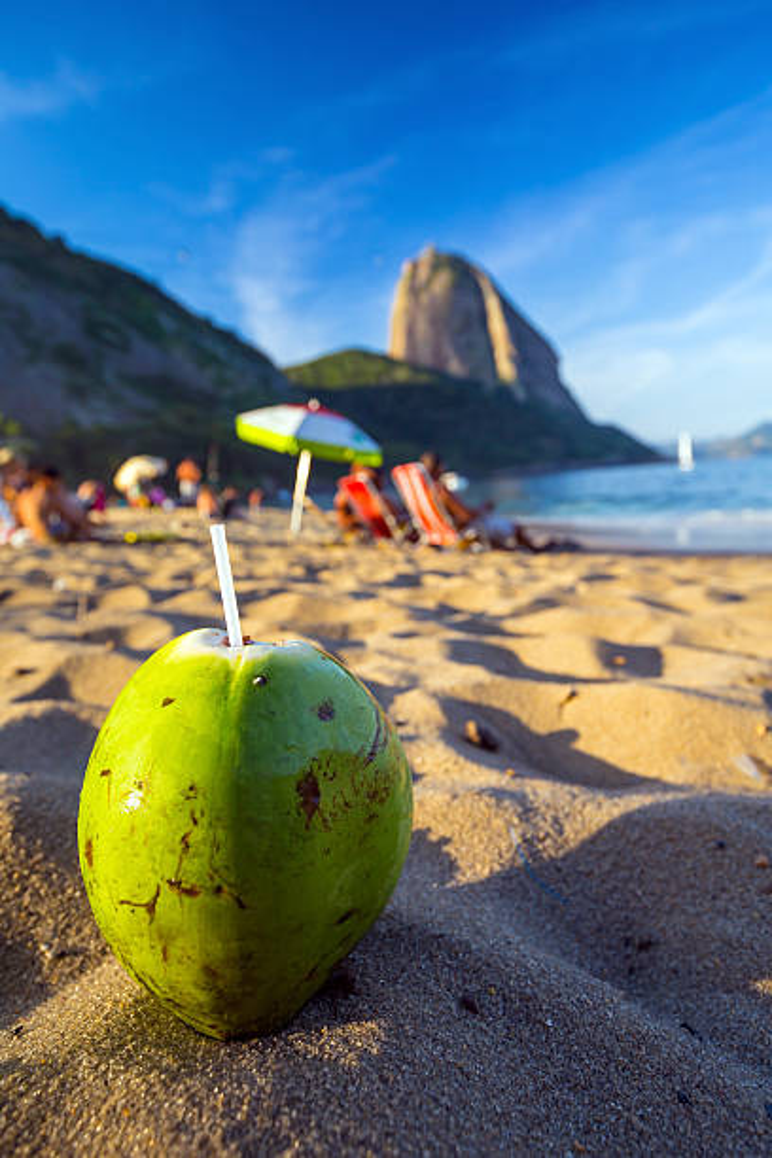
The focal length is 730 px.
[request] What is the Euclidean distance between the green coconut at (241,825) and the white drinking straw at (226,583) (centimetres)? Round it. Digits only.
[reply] 12
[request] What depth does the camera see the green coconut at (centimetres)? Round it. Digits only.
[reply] 36
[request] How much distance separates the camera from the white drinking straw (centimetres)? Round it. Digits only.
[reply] 39
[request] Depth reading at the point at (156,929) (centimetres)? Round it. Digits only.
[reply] 37
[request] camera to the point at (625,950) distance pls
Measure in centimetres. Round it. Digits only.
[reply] 43
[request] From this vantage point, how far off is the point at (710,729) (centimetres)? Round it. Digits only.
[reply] 55
